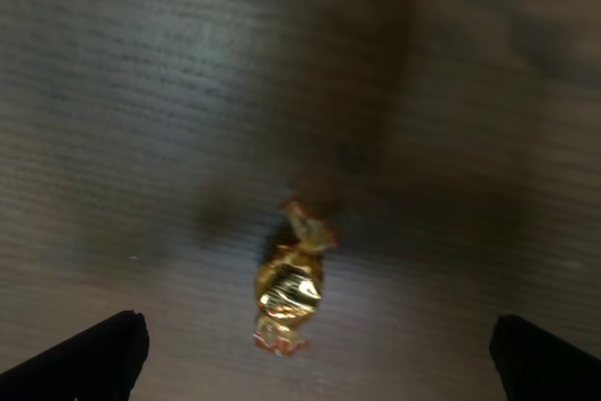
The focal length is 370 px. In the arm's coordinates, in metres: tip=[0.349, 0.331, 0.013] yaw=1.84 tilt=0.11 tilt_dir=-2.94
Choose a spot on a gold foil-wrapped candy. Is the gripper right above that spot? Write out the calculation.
Gold foil-wrapped candy: pixel (288, 281)
Where the gripper would land: (324, 282)
Offset right in the image ≈ -0.011 m
Offset up in the image ≈ 0.001 m
Image right, in the arm's axes = (cos(yaw), sin(yaw)) = (cos(1.84), sin(1.84)) = (-0.266, 0.964)
Image up, in the arm's axes = (-sin(yaw), cos(yaw)) = (-0.964, -0.266)
Move = offset right × image right + offset up × image up = -0.011 × (-0.266, 0.964) + 0.001 × (-0.964, -0.266) = (0.002, -0.011) m
Target = tip + move = (0.349, 0.331) + (0.002, -0.011) = (0.351, 0.320) m
Distance to move = √(0.002² + (-0.011)²) = 0.011 m
Lined up (within 0.02 m)? 0.011 < 0.02, so yes
